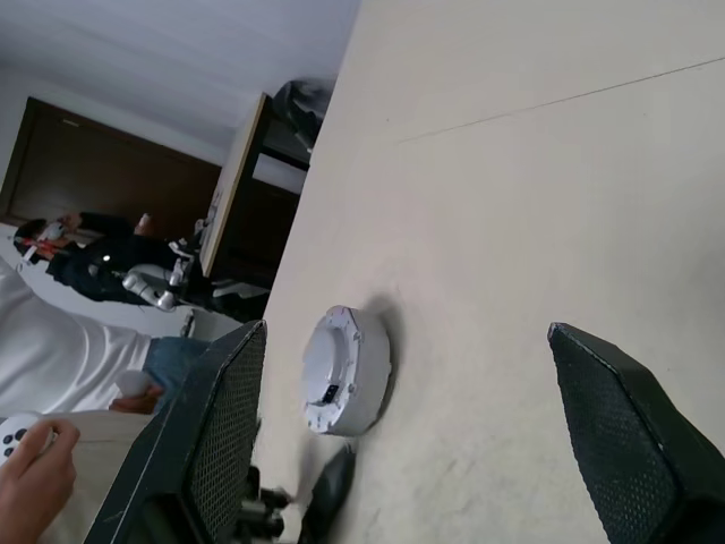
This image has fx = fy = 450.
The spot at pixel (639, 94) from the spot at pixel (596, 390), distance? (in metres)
It comes to 0.165 m.
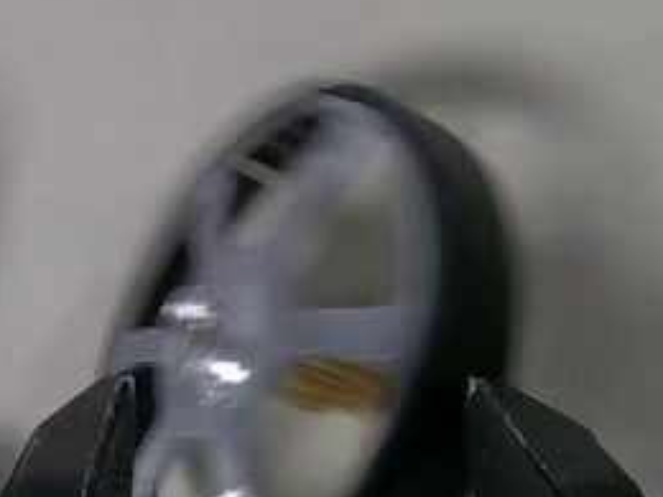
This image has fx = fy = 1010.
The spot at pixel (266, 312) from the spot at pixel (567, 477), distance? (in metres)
It comes to 0.056 m.
